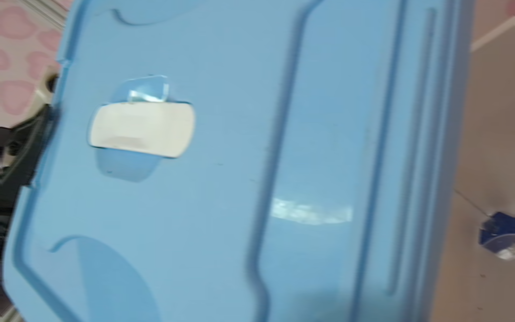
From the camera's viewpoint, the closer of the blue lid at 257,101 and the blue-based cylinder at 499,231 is the blue lid.
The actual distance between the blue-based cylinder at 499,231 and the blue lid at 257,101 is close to 33.1 cm.
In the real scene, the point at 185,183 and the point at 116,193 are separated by 6.7 cm, point to point.
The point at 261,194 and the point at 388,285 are 5.7 cm apart.
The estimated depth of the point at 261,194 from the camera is 12.7 cm.
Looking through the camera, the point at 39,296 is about 25.0 cm away.
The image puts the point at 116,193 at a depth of 21.4 cm.
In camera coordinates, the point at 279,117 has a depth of 12.7 cm.
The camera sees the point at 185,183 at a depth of 16.5 cm.
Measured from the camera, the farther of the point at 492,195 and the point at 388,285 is the point at 492,195.
